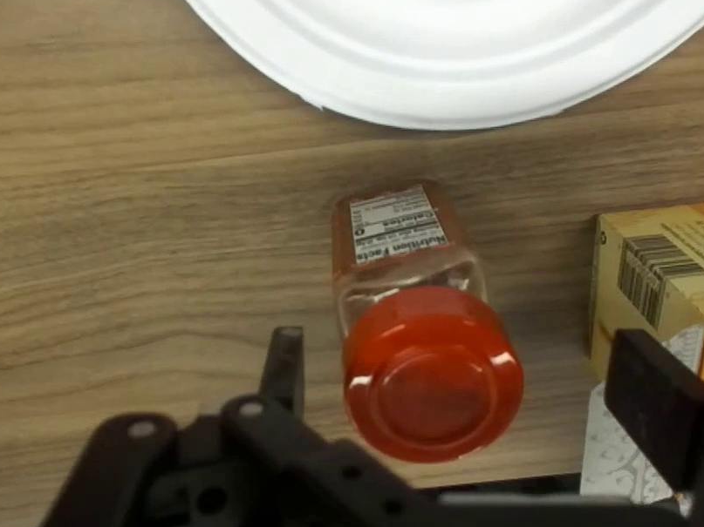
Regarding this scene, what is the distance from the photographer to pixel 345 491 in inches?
3.47

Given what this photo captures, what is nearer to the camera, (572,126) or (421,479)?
(572,126)

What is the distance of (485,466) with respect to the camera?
0.30 m

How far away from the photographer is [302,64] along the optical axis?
206 mm

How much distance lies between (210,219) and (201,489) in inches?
5.80

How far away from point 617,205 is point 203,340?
17.4cm

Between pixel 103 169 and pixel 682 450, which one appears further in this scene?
pixel 103 169

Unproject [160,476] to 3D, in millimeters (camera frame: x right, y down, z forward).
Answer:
(-31, 34, 102)

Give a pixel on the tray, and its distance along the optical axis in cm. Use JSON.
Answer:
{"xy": [440, 98], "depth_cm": 21.2}

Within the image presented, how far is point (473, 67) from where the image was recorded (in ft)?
0.70

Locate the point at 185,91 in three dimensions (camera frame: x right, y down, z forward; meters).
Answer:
(-0.059, -0.060, 0.224)

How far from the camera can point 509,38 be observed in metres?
0.21

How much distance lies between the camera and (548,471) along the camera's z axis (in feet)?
1.00

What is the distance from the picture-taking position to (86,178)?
0.23 metres

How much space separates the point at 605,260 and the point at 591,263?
13 mm

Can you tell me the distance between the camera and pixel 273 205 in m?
0.24

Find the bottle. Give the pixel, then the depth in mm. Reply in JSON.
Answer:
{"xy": [433, 377], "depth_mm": 147}

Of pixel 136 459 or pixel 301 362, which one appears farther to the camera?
pixel 301 362

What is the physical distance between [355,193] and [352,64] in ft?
0.16
